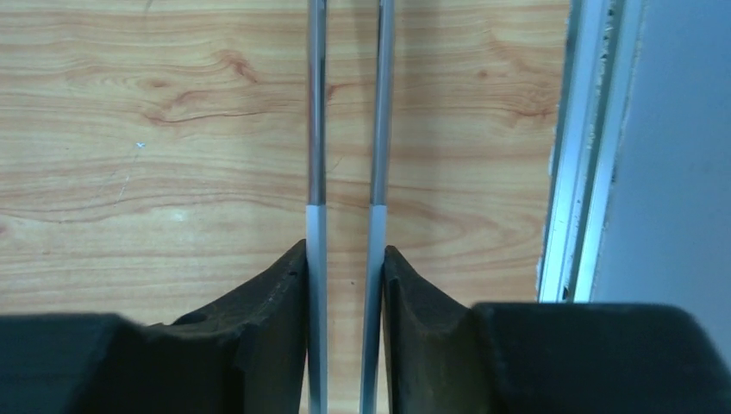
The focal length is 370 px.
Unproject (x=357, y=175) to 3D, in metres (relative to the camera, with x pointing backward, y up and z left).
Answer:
(-0.168, 0.013, 0.002)

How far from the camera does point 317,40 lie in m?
0.15

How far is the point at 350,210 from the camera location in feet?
0.56

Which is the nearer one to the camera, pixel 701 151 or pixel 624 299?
pixel 701 151

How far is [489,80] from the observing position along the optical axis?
159 mm

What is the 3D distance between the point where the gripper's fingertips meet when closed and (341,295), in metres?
0.04

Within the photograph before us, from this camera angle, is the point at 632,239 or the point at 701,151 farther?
the point at 632,239

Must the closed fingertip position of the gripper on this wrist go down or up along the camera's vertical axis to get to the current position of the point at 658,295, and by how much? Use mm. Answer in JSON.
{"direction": "down", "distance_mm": 23}

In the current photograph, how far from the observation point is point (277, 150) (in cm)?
16.6

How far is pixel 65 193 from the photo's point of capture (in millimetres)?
170

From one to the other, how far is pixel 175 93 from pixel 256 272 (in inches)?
3.48

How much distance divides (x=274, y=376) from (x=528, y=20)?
6.43 inches

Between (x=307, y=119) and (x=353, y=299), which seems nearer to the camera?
(x=307, y=119)

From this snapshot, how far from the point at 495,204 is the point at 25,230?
8.74 inches

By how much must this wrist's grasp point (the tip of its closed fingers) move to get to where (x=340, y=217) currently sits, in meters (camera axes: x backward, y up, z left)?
(-0.024, 0.012, 0.004)

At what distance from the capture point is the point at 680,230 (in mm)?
158

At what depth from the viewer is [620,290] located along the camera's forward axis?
184mm

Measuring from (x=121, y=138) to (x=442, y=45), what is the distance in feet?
0.48

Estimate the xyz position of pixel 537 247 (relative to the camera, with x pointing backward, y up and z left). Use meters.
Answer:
(-0.177, -0.021, -0.085)

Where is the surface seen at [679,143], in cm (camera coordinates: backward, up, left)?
(-15.8, 2.7, -13.7)

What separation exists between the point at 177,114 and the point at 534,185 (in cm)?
16.5

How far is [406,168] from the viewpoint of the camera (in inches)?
6.61

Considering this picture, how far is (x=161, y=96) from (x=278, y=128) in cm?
5.3

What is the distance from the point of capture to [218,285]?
0.592ft

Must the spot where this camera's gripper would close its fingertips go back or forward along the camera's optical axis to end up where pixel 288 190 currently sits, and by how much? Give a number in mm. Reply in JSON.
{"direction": "forward", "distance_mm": 21}
